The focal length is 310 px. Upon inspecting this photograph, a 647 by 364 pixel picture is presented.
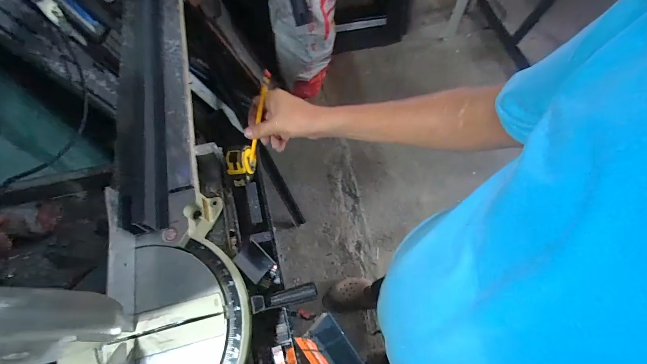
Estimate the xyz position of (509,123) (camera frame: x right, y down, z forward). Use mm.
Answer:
(196, -62, 322)

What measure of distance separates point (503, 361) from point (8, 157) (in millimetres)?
1122

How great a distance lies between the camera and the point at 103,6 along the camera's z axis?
97.5cm

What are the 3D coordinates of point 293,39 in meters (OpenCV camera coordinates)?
(-0.145, -0.679, 1.457)

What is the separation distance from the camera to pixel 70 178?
611 mm

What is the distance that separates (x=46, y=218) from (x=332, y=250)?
3.368 ft

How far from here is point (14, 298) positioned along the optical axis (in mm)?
195

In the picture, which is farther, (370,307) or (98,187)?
(370,307)

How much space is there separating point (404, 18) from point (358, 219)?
4.803ft

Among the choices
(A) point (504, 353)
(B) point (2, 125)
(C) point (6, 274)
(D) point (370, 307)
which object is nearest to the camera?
(A) point (504, 353)

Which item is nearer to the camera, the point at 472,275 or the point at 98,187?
the point at 472,275

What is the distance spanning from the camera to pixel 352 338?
1240 millimetres

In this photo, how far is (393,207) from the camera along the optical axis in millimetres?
1487

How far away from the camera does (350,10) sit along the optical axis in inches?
72.50

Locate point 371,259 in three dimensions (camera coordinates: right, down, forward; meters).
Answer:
(0.219, 0.354, 1.402)

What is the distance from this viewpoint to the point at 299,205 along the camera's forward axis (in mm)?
1497

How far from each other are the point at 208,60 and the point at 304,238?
35.09 inches

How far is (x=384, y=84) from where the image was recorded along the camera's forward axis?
75.25 inches

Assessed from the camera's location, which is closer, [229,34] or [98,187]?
[98,187]

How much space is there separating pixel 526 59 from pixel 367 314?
190.8 cm

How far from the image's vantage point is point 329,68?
178.4cm

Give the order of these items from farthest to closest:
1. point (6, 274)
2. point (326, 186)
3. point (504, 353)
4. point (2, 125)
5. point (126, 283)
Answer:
1. point (326, 186)
2. point (2, 125)
3. point (6, 274)
4. point (126, 283)
5. point (504, 353)

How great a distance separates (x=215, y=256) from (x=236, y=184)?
172 millimetres
